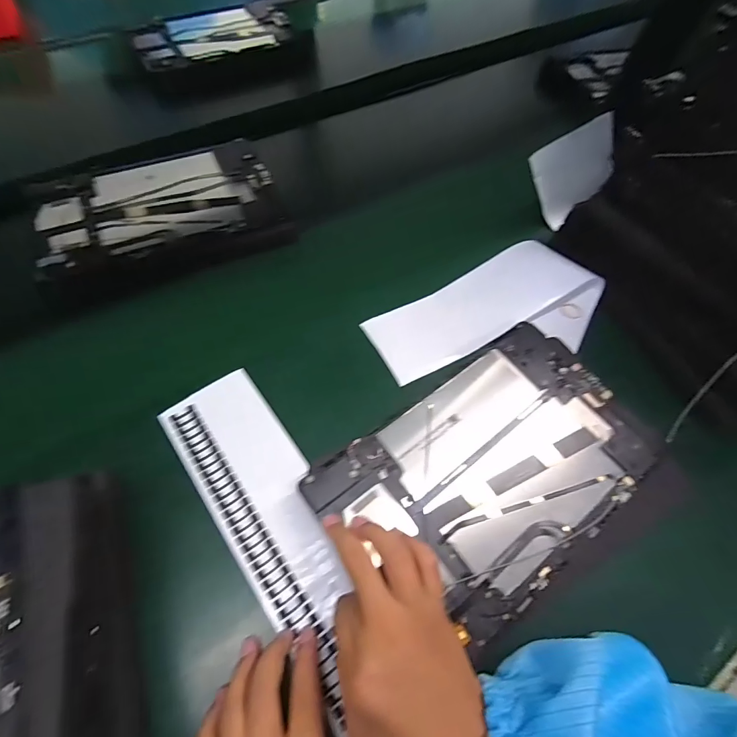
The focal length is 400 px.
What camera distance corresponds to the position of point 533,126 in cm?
69.5

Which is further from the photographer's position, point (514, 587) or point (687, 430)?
point (687, 430)

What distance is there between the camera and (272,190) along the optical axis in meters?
0.46

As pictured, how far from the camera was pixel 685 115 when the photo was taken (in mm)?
274

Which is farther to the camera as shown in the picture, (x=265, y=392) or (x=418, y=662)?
(x=265, y=392)

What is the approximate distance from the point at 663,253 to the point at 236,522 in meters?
0.39

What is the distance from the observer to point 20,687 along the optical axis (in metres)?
0.18

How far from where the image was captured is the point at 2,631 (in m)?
0.19

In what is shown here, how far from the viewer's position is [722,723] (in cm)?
20.7

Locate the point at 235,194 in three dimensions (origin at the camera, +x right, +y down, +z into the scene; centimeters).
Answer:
(-14.3, -18.8, 43.5)

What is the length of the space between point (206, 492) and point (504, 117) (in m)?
0.79

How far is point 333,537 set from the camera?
24.9 centimetres

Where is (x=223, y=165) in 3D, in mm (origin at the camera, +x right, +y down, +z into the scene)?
(-166, -232, 460)

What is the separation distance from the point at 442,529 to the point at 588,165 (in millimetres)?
371

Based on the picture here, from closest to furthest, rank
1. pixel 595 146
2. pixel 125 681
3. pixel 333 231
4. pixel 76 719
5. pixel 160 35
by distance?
pixel 76 719 → pixel 125 681 → pixel 595 146 → pixel 333 231 → pixel 160 35

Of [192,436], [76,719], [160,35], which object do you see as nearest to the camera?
[76,719]

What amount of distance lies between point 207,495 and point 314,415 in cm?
9.9

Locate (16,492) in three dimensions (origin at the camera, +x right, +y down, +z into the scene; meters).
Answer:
(-0.193, 0.068, 0.220)

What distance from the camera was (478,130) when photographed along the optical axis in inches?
30.29

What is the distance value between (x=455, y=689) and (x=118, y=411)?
0.66 meters

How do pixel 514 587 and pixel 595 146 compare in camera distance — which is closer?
pixel 514 587

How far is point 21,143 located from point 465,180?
80.0 centimetres

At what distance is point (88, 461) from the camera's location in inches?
23.73
